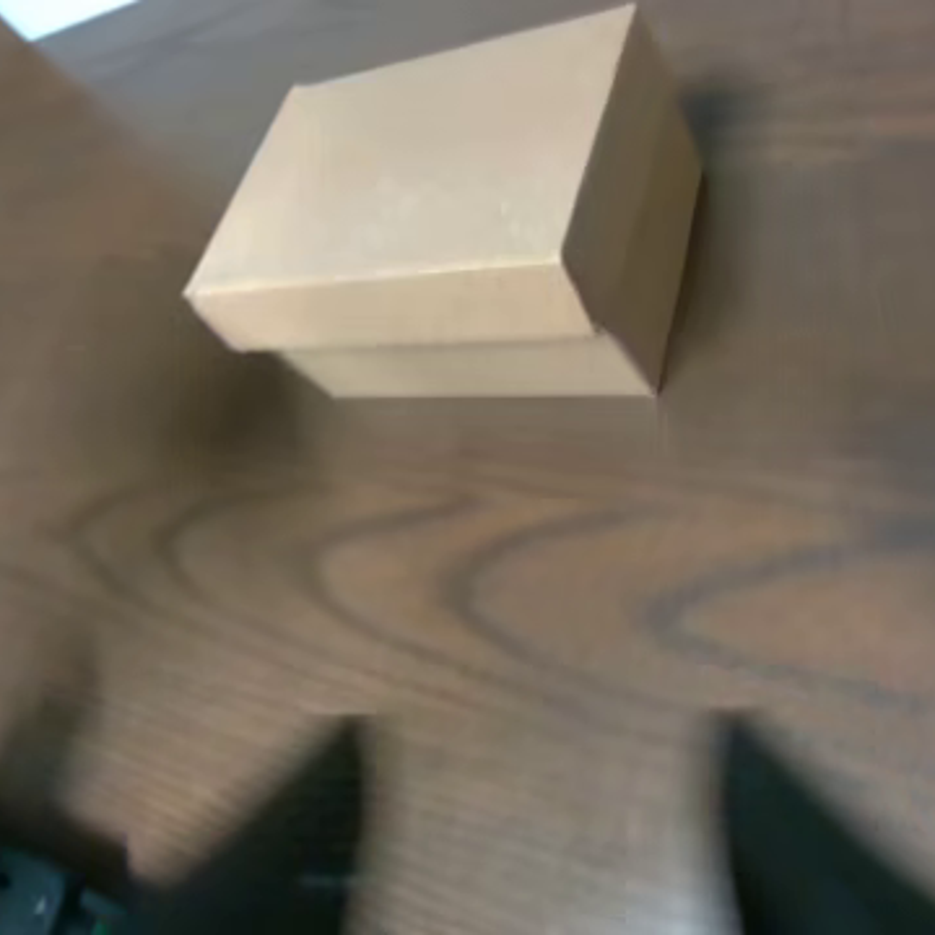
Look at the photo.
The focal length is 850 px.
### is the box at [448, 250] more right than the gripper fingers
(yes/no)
No.

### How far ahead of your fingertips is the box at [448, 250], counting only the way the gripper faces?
Roughly 24.8 centimeters.

